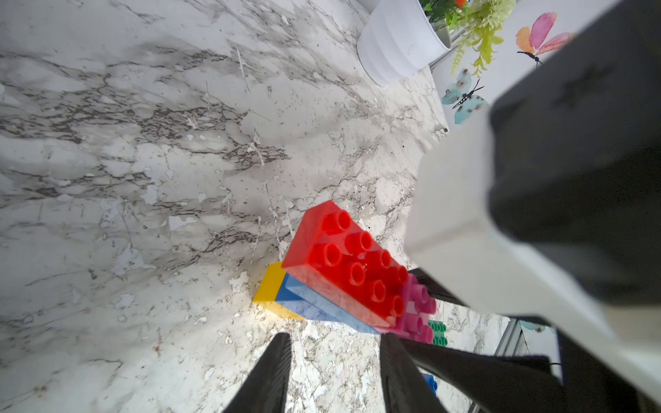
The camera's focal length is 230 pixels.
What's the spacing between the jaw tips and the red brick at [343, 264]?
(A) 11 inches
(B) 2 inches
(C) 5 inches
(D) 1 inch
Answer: D
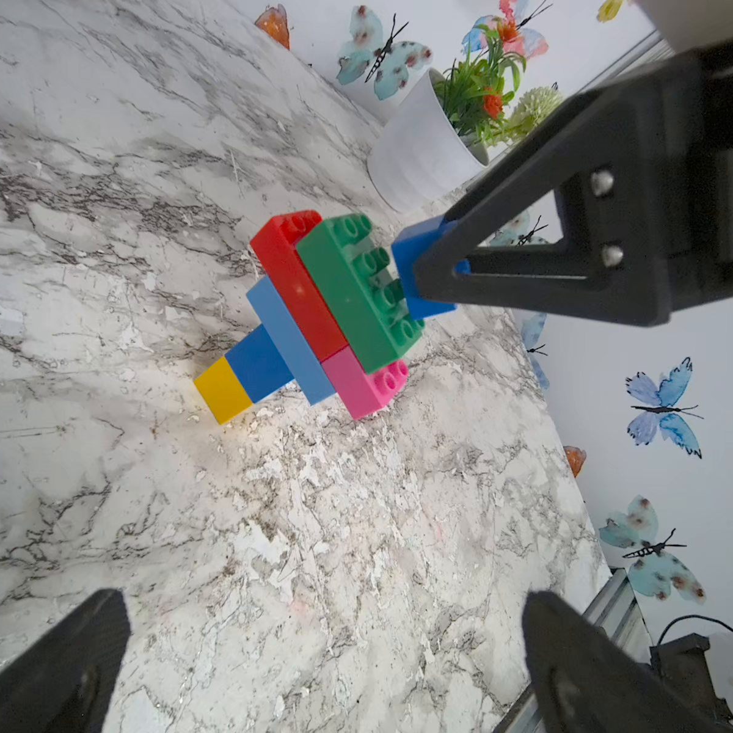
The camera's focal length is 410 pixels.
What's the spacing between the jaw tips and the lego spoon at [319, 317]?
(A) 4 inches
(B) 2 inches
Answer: A
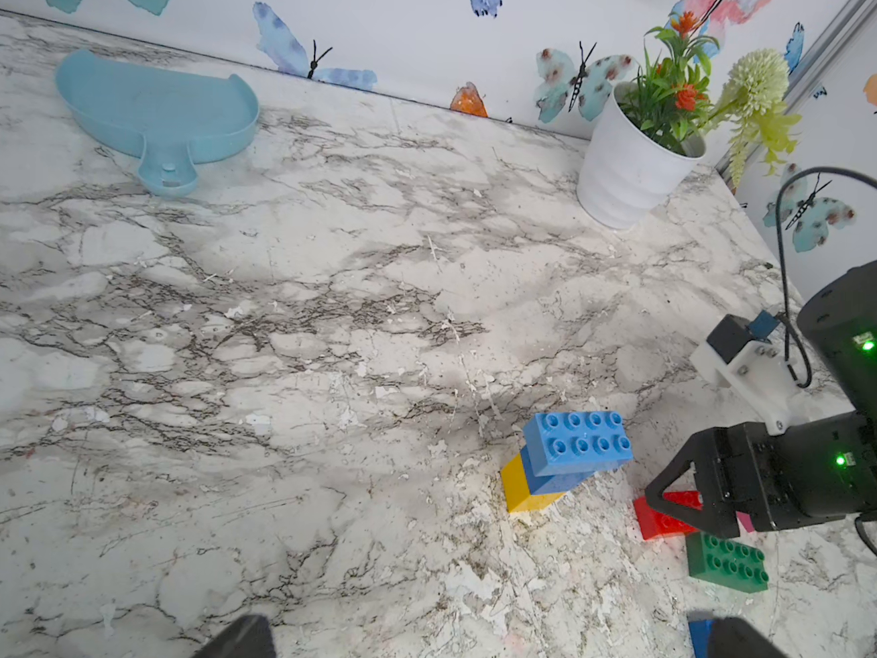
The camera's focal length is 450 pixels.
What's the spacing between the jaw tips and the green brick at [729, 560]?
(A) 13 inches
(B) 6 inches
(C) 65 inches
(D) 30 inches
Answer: A
